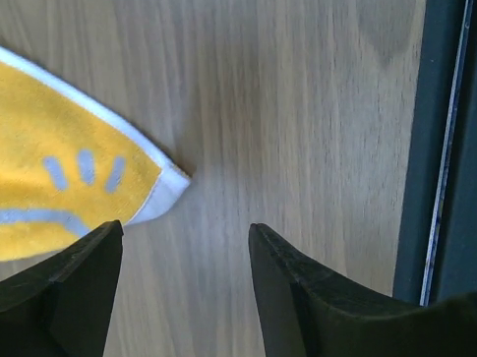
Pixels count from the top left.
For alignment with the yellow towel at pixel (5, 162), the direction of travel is left.
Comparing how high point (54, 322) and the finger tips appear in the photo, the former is lower.
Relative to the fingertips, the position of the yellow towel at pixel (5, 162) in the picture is higher.
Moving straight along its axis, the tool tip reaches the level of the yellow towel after 64 mm.
